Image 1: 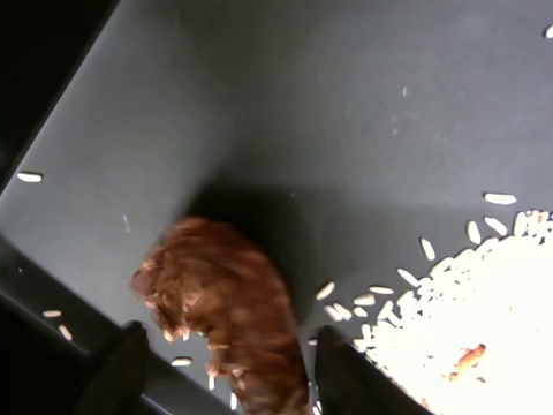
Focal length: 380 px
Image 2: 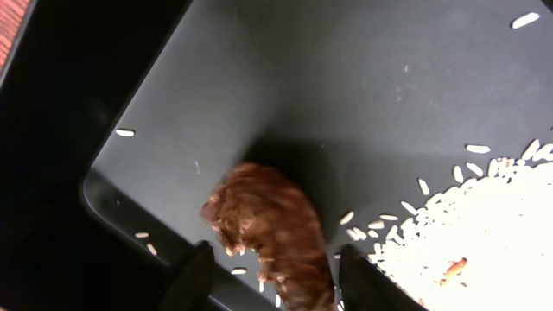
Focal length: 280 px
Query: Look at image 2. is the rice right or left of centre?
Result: right
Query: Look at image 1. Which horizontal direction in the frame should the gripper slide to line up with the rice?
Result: right
